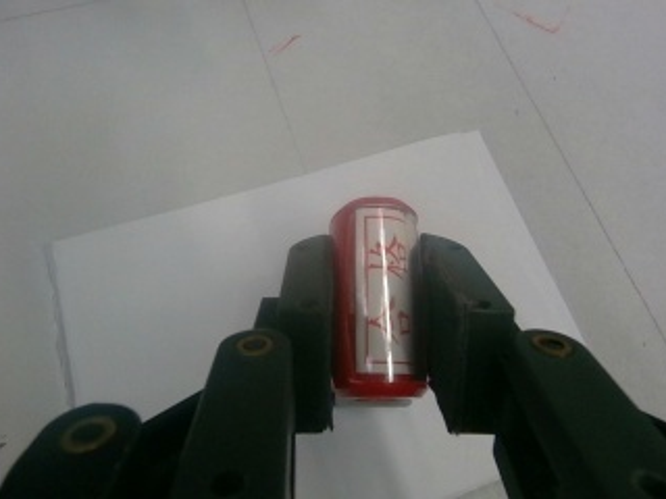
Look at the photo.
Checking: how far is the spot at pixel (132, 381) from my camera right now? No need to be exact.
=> about 5in
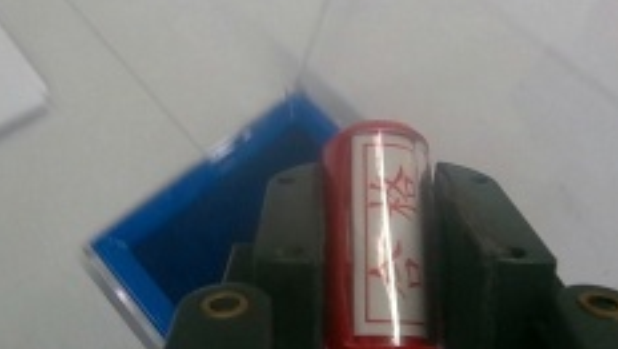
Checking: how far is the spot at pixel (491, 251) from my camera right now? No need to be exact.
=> about 3in
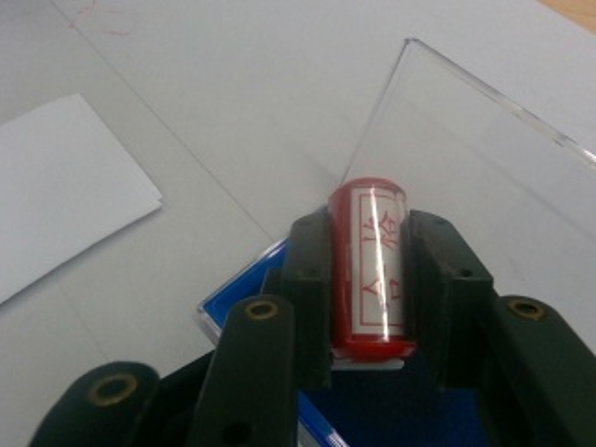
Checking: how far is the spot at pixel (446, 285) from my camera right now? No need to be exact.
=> about 3in
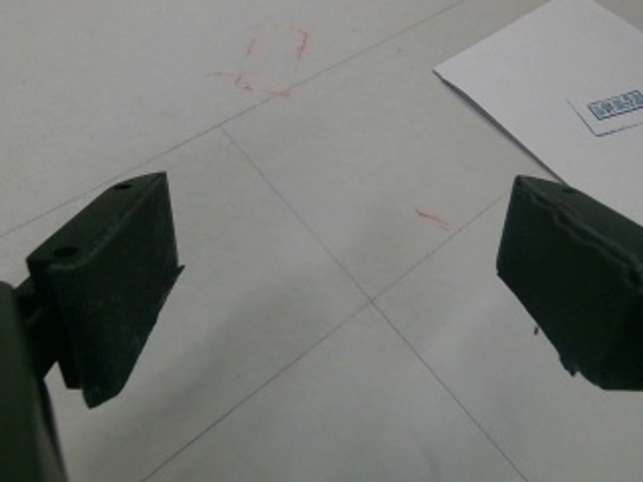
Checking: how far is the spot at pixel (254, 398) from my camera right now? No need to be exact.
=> about 5in
